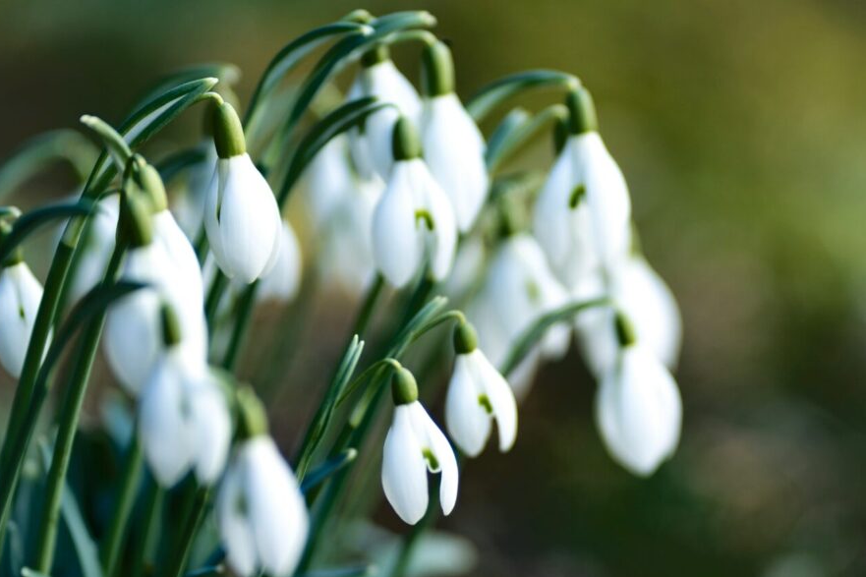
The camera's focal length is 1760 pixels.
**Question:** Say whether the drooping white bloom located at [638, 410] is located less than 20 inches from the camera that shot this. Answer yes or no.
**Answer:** Yes

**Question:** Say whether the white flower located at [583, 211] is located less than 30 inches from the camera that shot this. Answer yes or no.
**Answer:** Yes

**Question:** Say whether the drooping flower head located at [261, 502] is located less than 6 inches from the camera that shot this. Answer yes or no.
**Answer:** No

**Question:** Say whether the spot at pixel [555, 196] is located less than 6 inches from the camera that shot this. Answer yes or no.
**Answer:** No

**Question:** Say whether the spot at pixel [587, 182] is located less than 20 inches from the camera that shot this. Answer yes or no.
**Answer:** Yes

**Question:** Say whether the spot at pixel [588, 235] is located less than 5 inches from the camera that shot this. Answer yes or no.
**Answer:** No

